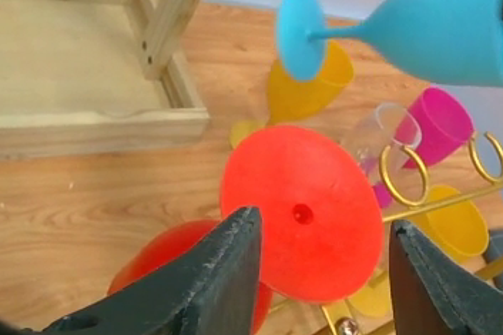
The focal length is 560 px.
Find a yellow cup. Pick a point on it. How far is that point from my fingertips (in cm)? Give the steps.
Where the fingertips would meet: at (322, 225), depth ~ 14.9 cm
Yellow cup: at (292, 100), depth ~ 61.0 cm
Ahead = object depth - fingertip depth = 61.0 - 14.9 = 46.1 cm
Right of the fingertips ~ -3.4 cm
Down from the fingertips ~ -7.9 cm
Total distance = sqrt(ahead**2 + right**2 + down**2) = sqrt(46.1**2 + (-3.4)**2 + (-7.9)**2) = 46.9 cm
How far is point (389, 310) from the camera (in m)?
0.67
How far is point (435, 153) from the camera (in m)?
0.67
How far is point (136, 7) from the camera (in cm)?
70.6
